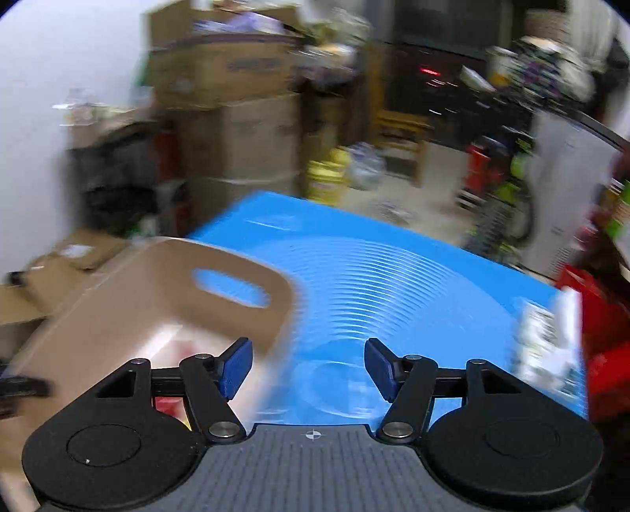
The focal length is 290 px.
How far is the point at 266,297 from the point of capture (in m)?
0.27

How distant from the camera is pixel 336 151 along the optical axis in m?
1.54

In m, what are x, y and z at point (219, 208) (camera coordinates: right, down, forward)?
(-0.338, -0.247, 0.992)

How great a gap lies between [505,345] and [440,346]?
103mm

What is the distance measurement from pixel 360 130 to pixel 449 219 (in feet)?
2.69

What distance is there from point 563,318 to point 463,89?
2905 millimetres

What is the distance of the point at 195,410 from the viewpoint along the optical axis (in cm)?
6.3

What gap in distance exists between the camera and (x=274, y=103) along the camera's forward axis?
891 millimetres

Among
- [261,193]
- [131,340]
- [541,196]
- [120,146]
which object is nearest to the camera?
[131,340]

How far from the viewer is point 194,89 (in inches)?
24.76

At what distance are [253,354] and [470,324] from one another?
28.6 cm

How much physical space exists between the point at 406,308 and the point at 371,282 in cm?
6.5

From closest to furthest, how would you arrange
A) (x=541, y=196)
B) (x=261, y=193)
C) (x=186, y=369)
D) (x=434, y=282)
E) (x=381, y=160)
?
(x=186, y=369) < (x=434, y=282) < (x=261, y=193) < (x=541, y=196) < (x=381, y=160)

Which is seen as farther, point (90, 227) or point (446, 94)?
point (446, 94)

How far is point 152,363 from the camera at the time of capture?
0.30m

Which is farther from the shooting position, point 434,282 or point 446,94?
point 446,94

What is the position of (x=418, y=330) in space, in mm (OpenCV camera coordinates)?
(134, 68, 355)

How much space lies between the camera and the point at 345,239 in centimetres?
50.0

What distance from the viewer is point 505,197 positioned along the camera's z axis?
752 millimetres

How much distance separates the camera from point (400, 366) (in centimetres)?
9.5

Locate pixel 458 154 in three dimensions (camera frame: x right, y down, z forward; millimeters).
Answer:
(1423, -1203, 2461)

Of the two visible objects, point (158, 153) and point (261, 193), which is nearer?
point (261, 193)

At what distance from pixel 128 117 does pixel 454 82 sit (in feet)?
9.12
